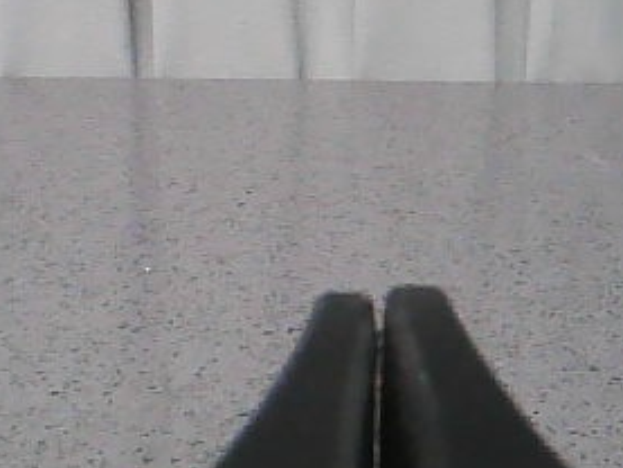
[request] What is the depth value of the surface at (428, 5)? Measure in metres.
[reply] It's roughly 0.758 metres from the lens.
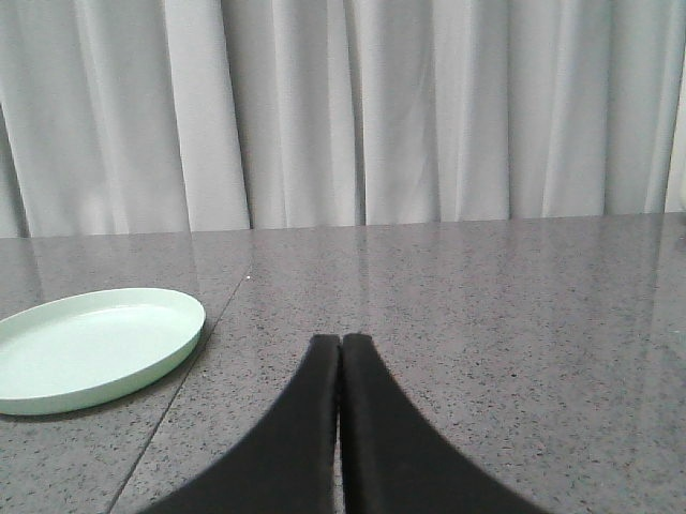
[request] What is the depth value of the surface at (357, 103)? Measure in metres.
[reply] It's roughly 0.794 metres from the lens.
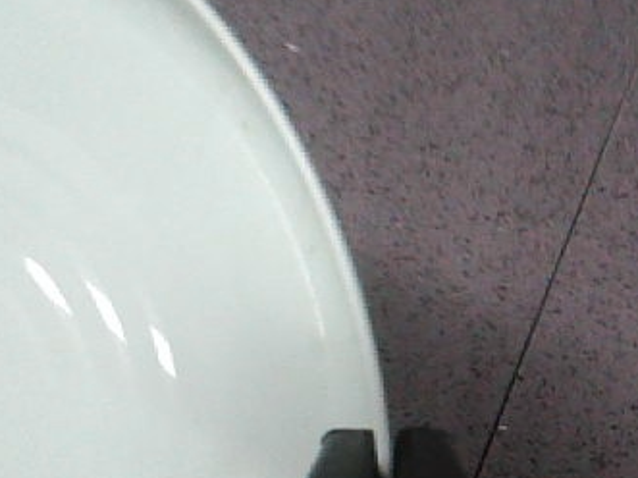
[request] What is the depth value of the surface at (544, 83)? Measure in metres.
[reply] It's roughly 0.466 metres from the lens.
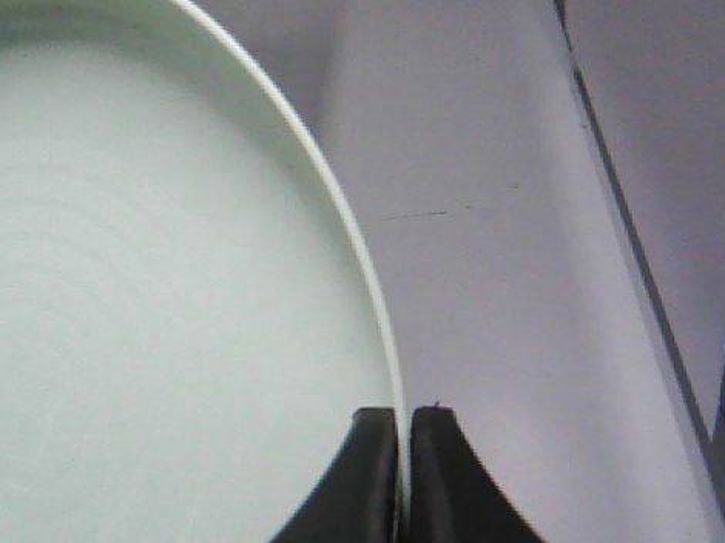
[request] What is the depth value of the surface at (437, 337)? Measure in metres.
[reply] It's roughly 1.540 metres from the lens.
